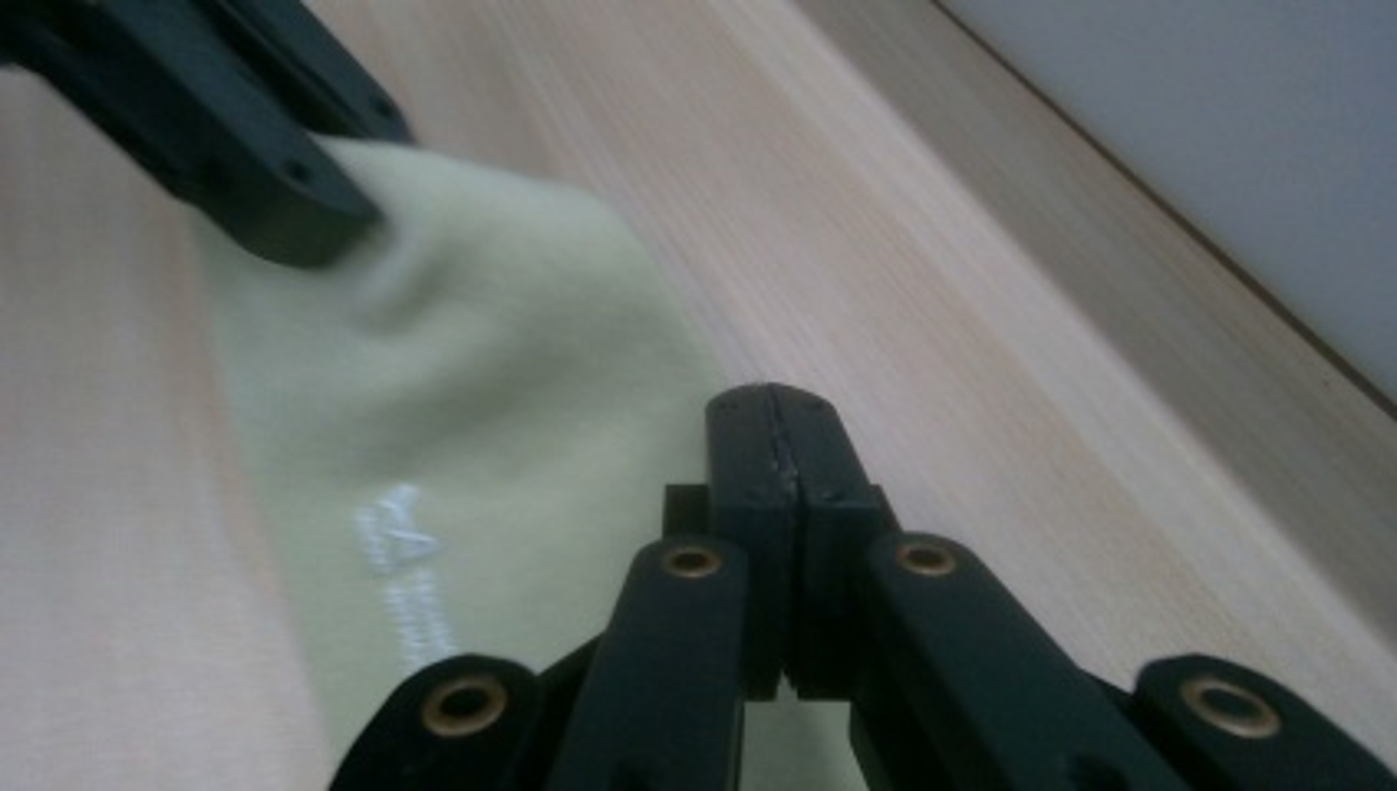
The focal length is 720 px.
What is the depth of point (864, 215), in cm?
15.3
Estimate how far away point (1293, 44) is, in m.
0.107
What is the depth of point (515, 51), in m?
0.185
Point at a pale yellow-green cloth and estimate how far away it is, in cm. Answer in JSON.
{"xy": [472, 377], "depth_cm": 11.6}
